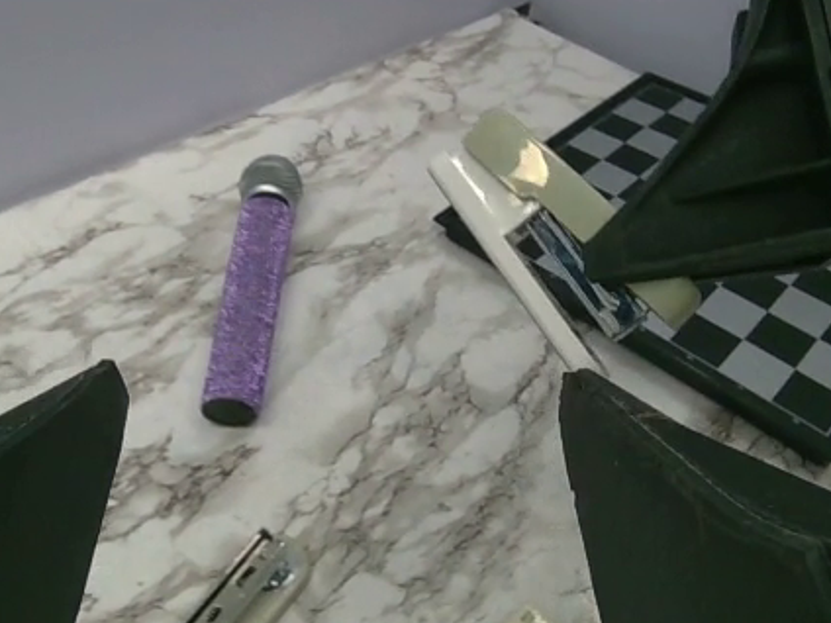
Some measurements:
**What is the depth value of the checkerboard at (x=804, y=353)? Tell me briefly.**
The checkerboard at (x=804, y=353) sits 49.6 centimeters from the camera.

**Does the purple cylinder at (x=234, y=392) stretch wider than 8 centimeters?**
No.

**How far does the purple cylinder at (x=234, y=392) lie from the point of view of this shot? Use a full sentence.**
From where the picture was taken, the purple cylinder at (x=234, y=392) is about 46.1 centimeters away.

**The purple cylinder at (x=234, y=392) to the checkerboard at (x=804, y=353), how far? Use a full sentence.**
Measured point to point, the purple cylinder at (x=234, y=392) and the checkerboard at (x=804, y=353) are 36.7 centimeters apart.

